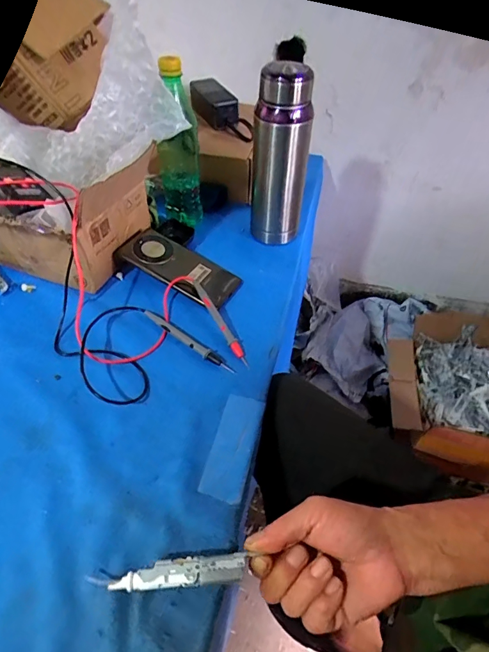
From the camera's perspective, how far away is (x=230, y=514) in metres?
0.364

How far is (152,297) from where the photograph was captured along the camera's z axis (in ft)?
1.826

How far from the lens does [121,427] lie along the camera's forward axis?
42.0 cm

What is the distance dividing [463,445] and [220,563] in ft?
2.346

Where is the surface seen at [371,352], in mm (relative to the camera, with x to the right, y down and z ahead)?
(341, 71, 1085)

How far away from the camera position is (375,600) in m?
0.309

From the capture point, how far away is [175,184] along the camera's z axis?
630 mm

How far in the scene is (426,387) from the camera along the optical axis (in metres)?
0.973

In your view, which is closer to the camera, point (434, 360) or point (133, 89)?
point (133, 89)

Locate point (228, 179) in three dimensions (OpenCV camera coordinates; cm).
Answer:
(-2.7, -25.5, 70.4)

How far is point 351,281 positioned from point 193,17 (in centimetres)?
78.4

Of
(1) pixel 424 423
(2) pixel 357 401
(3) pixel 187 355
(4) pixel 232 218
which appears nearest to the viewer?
(3) pixel 187 355

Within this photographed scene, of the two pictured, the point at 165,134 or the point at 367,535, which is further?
the point at 165,134

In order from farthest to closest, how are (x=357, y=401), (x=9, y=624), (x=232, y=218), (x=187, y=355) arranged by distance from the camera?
(x=357, y=401)
(x=232, y=218)
(x=187, y=355)
(x=9, y=624)

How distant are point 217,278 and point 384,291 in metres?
0.654

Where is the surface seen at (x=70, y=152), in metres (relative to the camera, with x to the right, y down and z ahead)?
(-0.230, -0.228, 0.533)

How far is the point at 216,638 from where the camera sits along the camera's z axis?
12.14 inches

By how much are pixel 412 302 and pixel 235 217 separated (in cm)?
59.3

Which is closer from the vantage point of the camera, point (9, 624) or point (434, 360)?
point (9, 624)

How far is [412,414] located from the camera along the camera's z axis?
942 millimetres

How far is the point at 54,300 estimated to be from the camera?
21.35 inches

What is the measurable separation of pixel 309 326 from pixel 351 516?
0.730 m

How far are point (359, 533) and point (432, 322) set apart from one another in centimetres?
81.6
